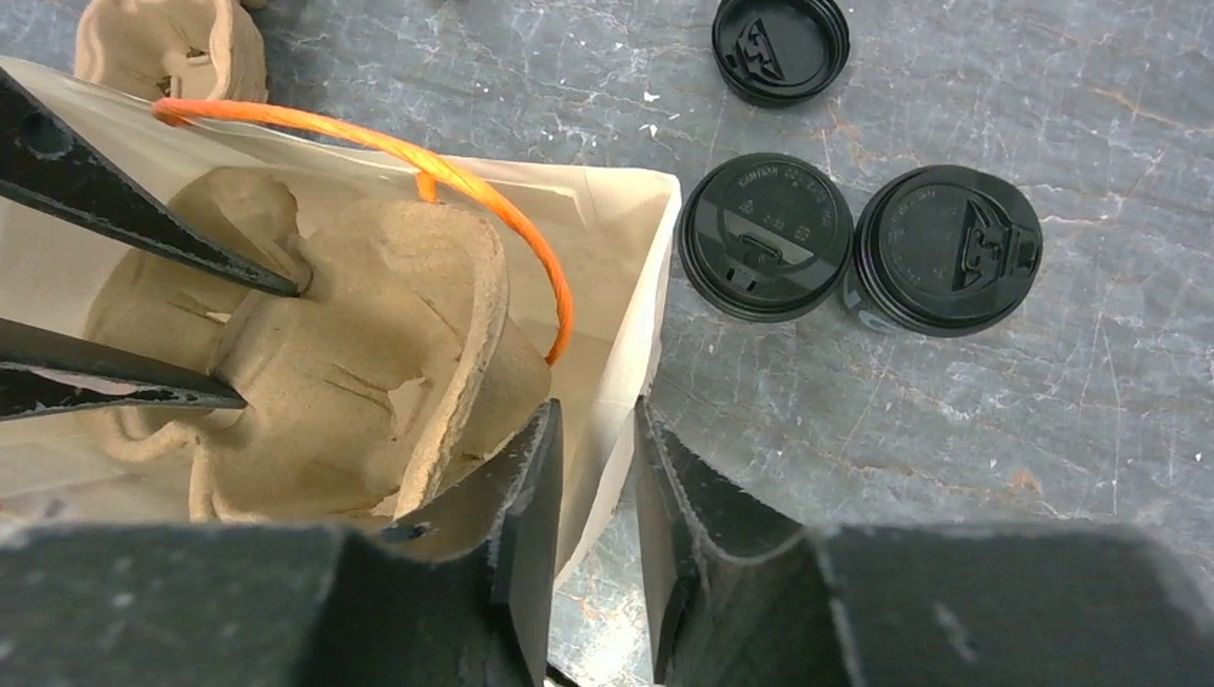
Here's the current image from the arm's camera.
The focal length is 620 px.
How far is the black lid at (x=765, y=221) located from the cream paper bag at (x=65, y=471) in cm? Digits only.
30.8
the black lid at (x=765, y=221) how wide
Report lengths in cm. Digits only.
8.7
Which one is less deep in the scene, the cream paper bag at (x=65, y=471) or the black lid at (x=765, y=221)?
cream paper bag
